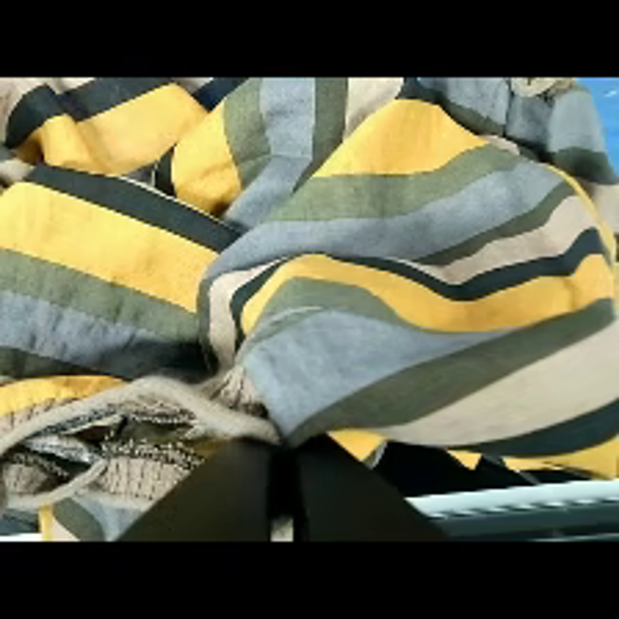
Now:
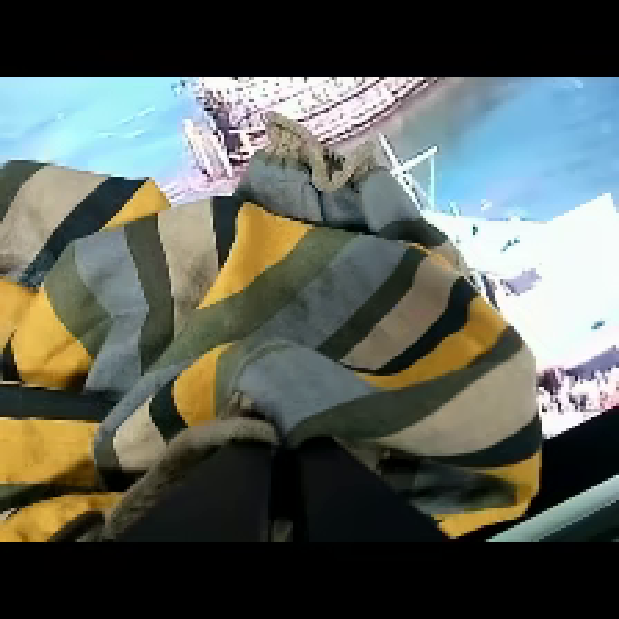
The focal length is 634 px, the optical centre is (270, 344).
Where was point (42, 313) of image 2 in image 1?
[212, 130]
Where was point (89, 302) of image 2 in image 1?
[258, 134]
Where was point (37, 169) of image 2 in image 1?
out of view
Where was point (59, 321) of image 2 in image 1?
[225, 142]
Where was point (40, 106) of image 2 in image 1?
out of view
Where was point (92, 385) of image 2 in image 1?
[232, 214]
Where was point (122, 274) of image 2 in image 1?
[298, 117]
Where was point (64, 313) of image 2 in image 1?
[233, 136]
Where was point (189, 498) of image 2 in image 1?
on the gripper
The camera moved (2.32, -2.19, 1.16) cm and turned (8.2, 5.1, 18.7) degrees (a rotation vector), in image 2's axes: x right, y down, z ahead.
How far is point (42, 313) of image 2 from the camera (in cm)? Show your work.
Match in image 1: (212, 130)
Lens distortion: small
With the camera's turn undone = (212, 130) rotated by (-8.2, -5.1, -18.7) degrees = (108, 261)
Parallax in x = 108 - 42 = 66 px
Pixels from centre = 108 - 270 = -162 px
Depth = (focal length · move right - pixels from centre · move ahead) / parallax = (634 · 2.32 - (-162) · 1.16) / 66 = (1470.88 - (-187.92)) / 66 = 1658.8 / 66 = 25.1 cm
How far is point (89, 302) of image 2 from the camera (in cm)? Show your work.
Match in image 1: (258, 134)
Lens distortion: small
With the camera's turn undone = (258, 134) rotated by (-8.2, -5.1, -18.7) degrees = (153, 251)
Parallax in x = 153 - 89 = 64 px
Pixels from centre = 153 - 270 = -117 px
Depth = (focal length · move right - pixels from centre · move ahead) / parallax = (634 · 2.32 - (-117) · 1.16) / 64 = (1470.88 - (-135.72)) / 64 = 1606.6 / 64 = 25.1 cm
